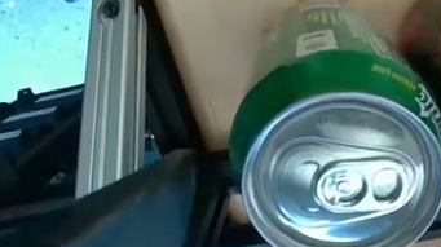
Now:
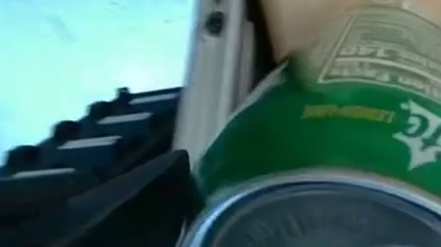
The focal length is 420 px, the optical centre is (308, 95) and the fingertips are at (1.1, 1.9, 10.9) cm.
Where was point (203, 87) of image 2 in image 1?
[102, 65]
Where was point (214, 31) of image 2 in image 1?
[110, 15]
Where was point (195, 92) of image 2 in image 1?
[95, 71]
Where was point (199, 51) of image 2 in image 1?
[98, 32]
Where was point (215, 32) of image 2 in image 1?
[112, 16]
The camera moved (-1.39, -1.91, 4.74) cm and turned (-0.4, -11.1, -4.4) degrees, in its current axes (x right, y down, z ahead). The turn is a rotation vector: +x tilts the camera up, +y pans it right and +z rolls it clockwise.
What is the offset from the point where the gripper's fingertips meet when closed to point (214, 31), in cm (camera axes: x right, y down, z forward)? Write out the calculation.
Same point in image 1: (110, 15)
Lens distortion: small
Corrected for the turn = (110, 15) rotated by (0.4, 11.1, 4.4) degrees = (208, 6)
Parallax in y = 6 - 31 = -25 px
Pixels from centre = 6 - 95 = -89 px
Depth = (focal length * move down - pixels from centre * move ahead) / parallax = (420 * (-1.91) - (-89) * 4.74) / (-25) = (-802.2 - (-421.86)) / (-25) = -380.34 / (-25) = 15.2 cm
Right of the camera = (x - centre x) * depth / focal length = (214 - 308) * 15.2 / 420 = -3.4 cm
Down from the camera = (y - centre y) * depth / focal length = (31 - 95) * 15.2 / 420 = -2.3 cm
From the fingertips = (right, down, depth) - fingertips = (-3.4, -2.3, 15.2) - (1.1, 1.9, 10.9) = (-4.5, -4.2, 4.3) cm
Is that point where the fingertips would close? no
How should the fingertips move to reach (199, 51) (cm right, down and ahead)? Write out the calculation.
Same point in image 1: (98, 32)
Lens distortion: small
Corrected for the turn = (98, 32) rotated by (0.4, 11.1, 4.4) degrees = (197, 22)
Parallax in y = 22 - 51 = -29 px
Pixels from centre = 22 - 95 = -73 px
Depth = (focal length * move down - pixels from centre * move ahead) / parallax = (420 * (-1.91) - (-73) * 4.74) / (-29) = (-802.2 - (-346.02)) / (-29) = -456.18 / (-29) = 15.7 cm
Right of the camera = (x - centre x) * depth / focal length = (199 - 308) * 15.7 / 420 = -4.1 cm
Down from the camera = (y - centre y) * depth / focal length = (51 - 95) * 15.7 / 420 = -1.6 cm
From the fingertips = (right, down, depth) - fingertips = (-4.1, -1.6, 15.7) - (1.1, 1.9, 10.9) = (-5.2, -3.5, 4.8) cm
Is that point where the fingertips would close? no
